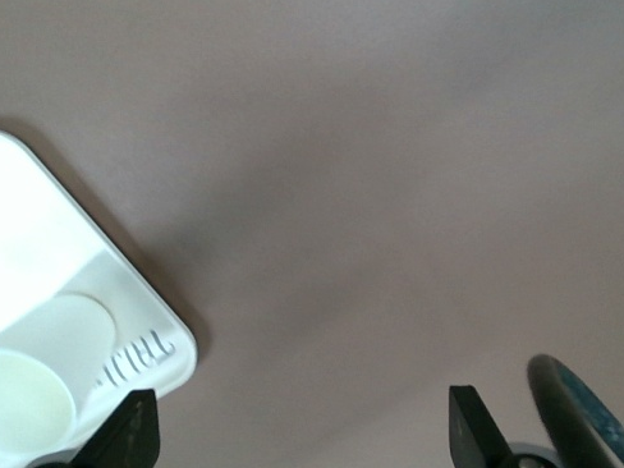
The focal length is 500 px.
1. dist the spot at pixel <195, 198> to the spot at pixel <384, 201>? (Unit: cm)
It's about 12.4 cm.
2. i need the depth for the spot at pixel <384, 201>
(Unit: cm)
It's roughly 32.3 cm from the lens.
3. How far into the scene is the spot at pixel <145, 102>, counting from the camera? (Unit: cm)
Roughly 30.7 cm.
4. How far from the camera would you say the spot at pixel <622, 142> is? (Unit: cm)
Around 30.0 cm.
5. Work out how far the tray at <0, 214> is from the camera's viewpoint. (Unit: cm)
I'd say 33.6 cm.
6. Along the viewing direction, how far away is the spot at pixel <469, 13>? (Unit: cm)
Looks like 27.8 cm.
